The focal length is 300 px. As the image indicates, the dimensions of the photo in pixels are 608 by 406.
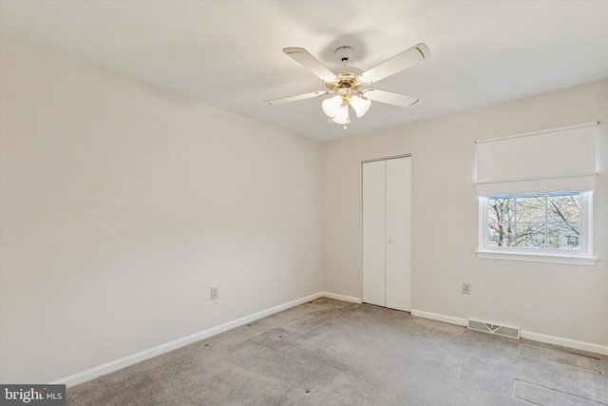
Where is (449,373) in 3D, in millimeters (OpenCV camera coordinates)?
(1113, 1298, 2271)

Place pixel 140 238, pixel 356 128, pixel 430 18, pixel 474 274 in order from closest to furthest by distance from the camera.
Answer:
pixel 430 18 → pixel 140 238 → pixel 474 274 → pixel 356 128

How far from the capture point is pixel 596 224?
8.48 ft

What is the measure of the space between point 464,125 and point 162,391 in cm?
369

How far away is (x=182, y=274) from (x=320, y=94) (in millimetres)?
2033

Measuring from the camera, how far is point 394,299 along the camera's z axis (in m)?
3.83

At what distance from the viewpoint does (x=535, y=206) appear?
2986 mm

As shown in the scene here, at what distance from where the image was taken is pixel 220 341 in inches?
113

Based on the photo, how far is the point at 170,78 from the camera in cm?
249

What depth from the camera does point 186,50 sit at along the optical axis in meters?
2.08

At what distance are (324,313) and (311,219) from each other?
133cm

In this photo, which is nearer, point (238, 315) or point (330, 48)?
point (330, 48)

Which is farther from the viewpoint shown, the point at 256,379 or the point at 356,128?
the point at 356,128

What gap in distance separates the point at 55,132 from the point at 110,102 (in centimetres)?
46

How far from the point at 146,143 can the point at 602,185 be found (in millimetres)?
3938

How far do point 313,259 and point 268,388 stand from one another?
2366 mm

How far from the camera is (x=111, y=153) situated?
2.36m

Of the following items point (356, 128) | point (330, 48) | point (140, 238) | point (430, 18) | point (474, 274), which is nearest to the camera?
point (430, 18)

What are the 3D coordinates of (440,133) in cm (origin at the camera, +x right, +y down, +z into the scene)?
(158, -80, 345)

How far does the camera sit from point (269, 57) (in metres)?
2.15

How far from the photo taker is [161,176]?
2.68 m

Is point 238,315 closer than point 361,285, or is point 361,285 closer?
point 238,315

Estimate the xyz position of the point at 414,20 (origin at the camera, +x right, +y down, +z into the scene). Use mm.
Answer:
(653, -1077, 1757)
